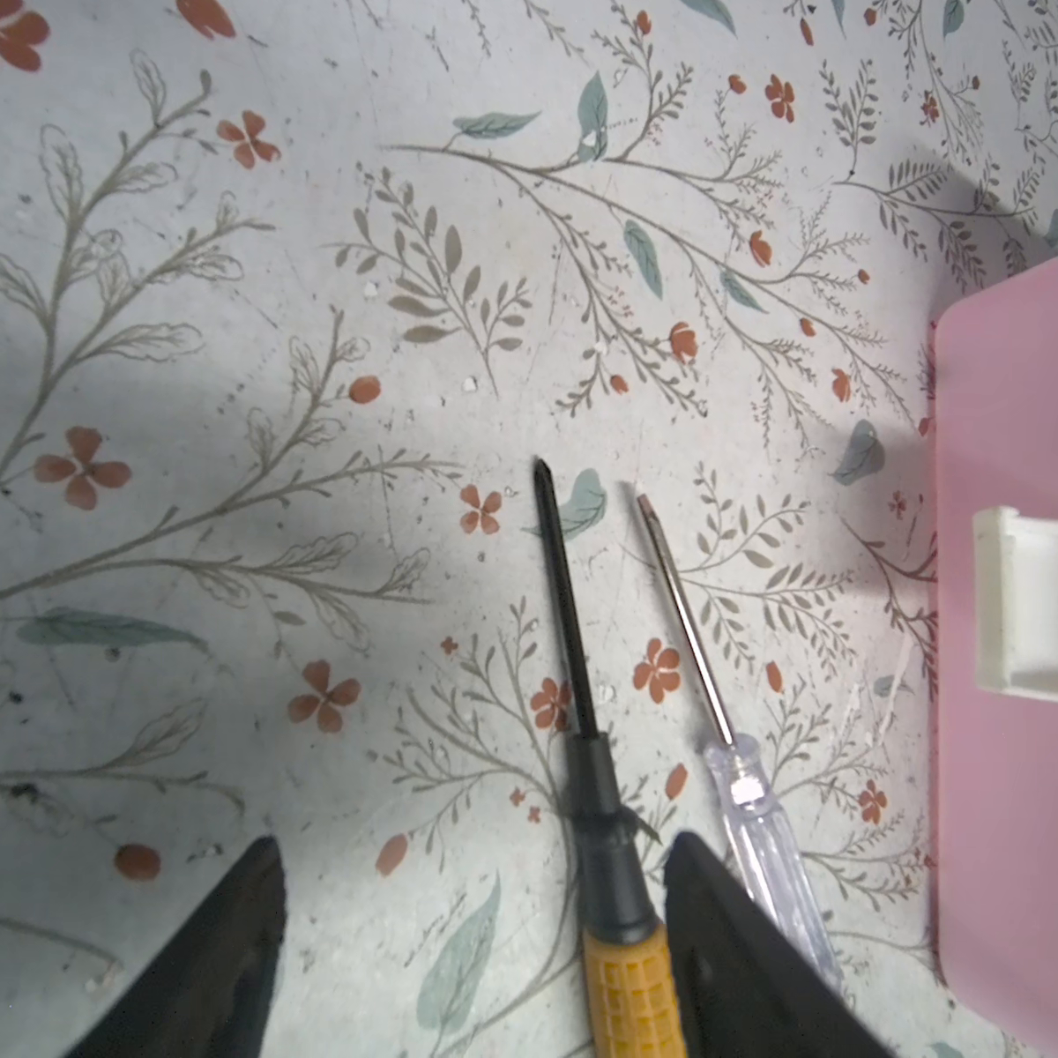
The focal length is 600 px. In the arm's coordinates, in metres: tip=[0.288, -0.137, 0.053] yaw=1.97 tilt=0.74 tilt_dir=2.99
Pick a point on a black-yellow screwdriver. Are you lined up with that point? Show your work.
Black-yellow screwdriver: at (628, 960)
Spot straight below the gripper: (386, 804)
Gap right in the image: about 0.052 m
Gap up in the image: about -0.034 m
Image right, in the arm's axes = (cos(yaw), sin(yaw)) = (cos(1.97), sin(1.97)) = (-0.389, 0.921)
Image up, in the arm's axes = (-sin(yaw), cos(yaw)) = (-0.921, -0.389)
Move = gap right * image right + gap up * image up = 0.052 * (-0.389, 0.921) + (-0.034) * (-0.921, -0.389) = (0.011, 0.061) m
Goal = tip + move = (0.288, -0.137) + (0.011, 0.061) = (0.299, -0.076) m
Distance to move = sqrt(0.011^2 + 0.061^2) = 0.062 m
Lined up (within 0.02 m)? 0.062 >= 0.02, so no
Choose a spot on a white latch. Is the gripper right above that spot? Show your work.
White latch: at (1051, 567)
Spot straight below the gripper: (386, 804)
Gap right in the image: about 0.180 m
Gap up in the image: about 0.051 m
Image right, in the arm's axes = (cos(yaw), sin(yaw)) = (cos(1.97), sin(1.97)) = (-0.389, 0.921)
Image up, in the arm's axes = (-sin(yaw), cos(yaw)) = (-0.921, -0.389)
Move = gap right * image right + gap up * image up = 0.180 * (-0.389, 0.921) + 0.051 * (-0.921, -0.389) = (-0.117, 0.146) m
Goal = tip + move = (0.288, -0.137) + (-0.117, 0.146) = (0.171, 0.009) m
Distance to move = sqrt((-0.117)^2 + 0.146^2) = 0.187 m
Lined up (within 0.02 m)? 0.187 >= 0.02, so no
